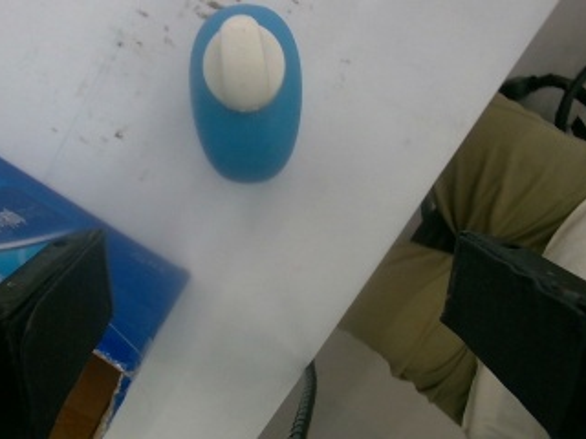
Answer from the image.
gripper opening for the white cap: 3 centimetres
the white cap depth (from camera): 15 centimetres
